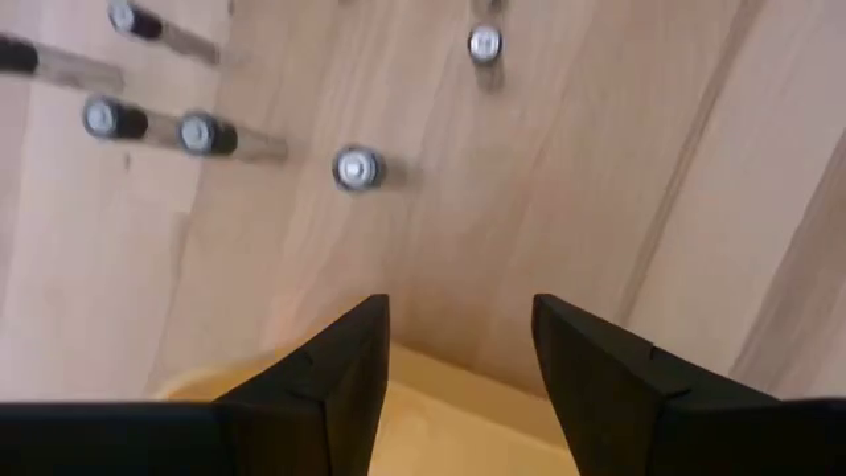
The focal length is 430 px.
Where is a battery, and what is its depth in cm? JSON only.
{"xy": [360, 169], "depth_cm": 14.9}
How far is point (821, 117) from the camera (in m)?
0.157
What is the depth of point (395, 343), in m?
0.193
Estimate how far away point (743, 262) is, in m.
0.167
